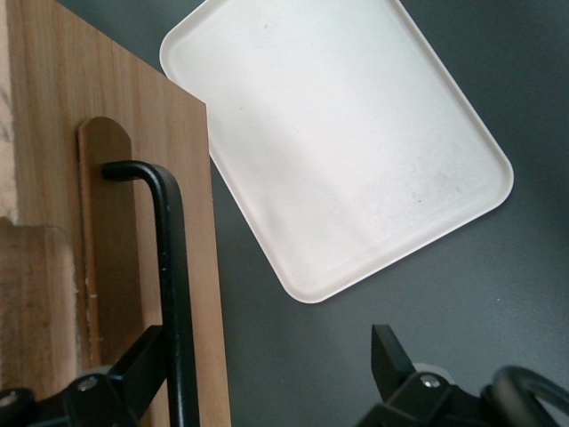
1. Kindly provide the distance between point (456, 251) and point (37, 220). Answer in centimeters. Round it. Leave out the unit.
36
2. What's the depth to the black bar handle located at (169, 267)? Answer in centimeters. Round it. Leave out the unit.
14
